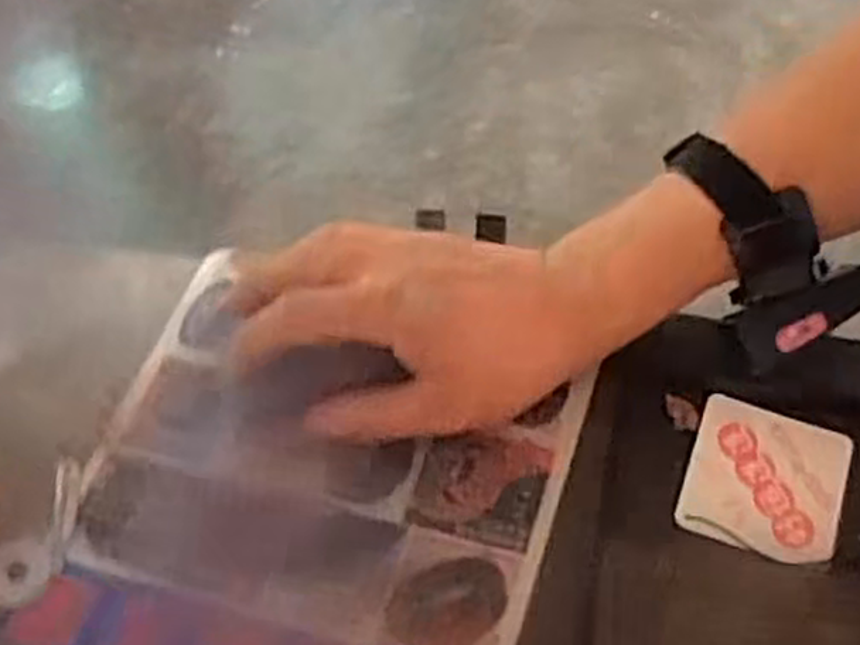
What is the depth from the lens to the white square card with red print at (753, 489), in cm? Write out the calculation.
Opposite edges: (687, 461), (841, 511)
True size across the line of sight ~ 7.3 cm
Size in the image = sqrt((841 - 687)**2 + (511 - 461)**2) = 162 px
Focal length ~ 1040 px
Depth = focal length * true size / size in the image = 1040 * 7.3 / 162 = 46.9 cm
